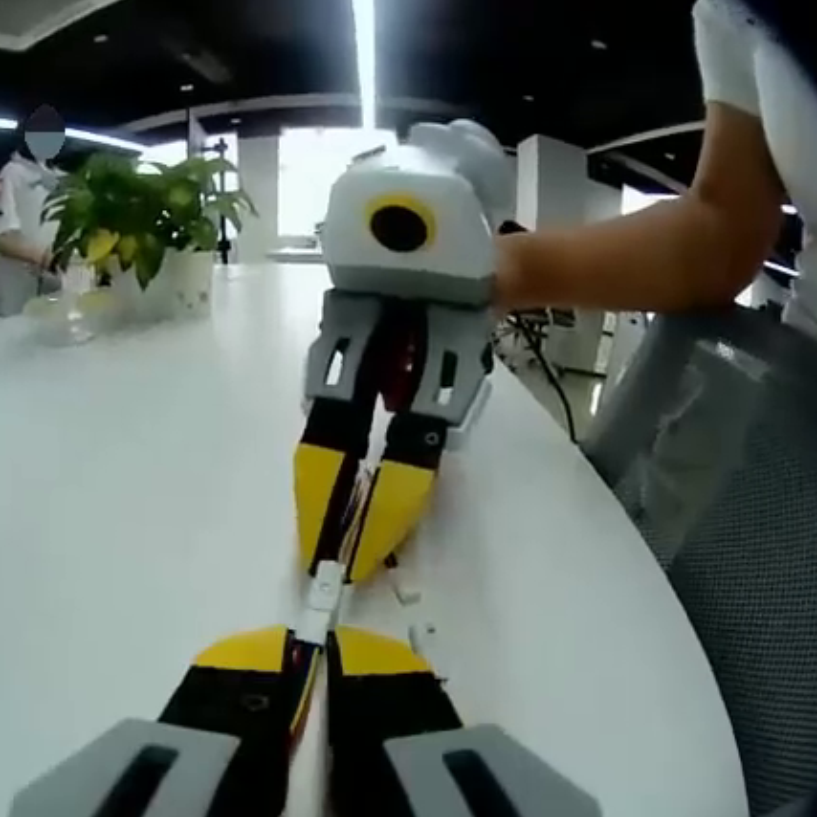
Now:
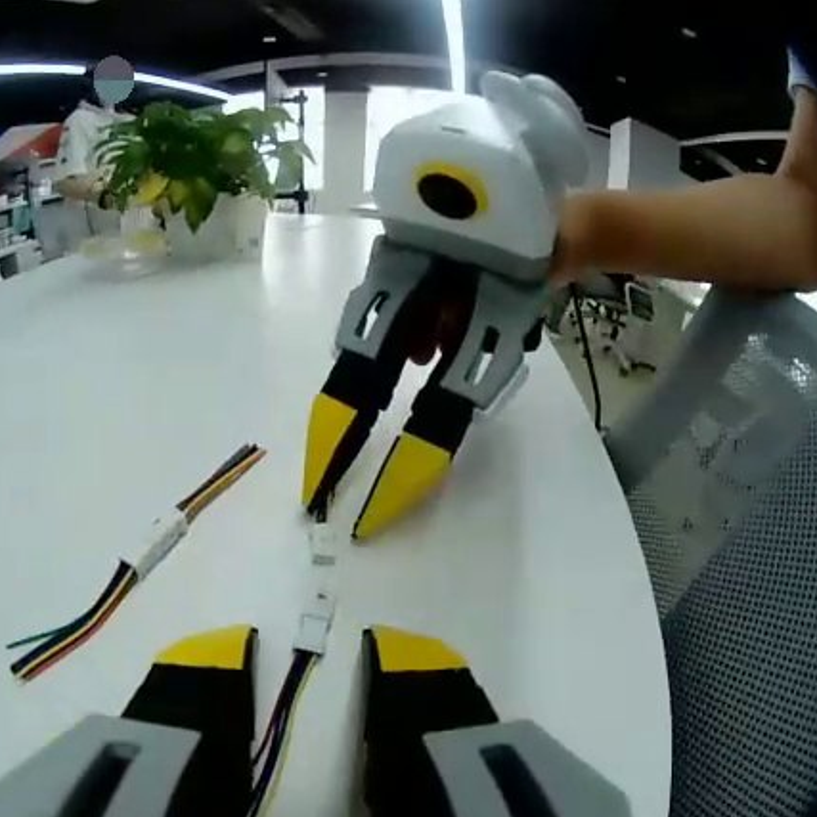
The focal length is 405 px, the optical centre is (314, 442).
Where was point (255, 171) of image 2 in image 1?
[198, 223]
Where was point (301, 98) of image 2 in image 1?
[221, 146]
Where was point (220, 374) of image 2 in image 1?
[222, 435]
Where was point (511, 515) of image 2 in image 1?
[534, 529]
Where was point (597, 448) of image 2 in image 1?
[578, 459]
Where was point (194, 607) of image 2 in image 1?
hidden
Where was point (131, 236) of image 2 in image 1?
[78, 296]
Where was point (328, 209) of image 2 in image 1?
[250, 257]
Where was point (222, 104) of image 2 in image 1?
[139, 156]
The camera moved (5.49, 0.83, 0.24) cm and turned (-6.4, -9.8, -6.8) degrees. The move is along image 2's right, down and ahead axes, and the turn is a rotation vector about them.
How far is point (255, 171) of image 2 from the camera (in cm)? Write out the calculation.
Match in image 1: (198, 223)
Lens distortion: too large to triangulate
Depth by eye ≈ 57.0 cm
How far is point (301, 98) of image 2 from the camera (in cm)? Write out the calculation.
Match in image 1: (221, 146)
Lens distortion: too large to triangulate
Depth by eye ≈ 157.2 cm
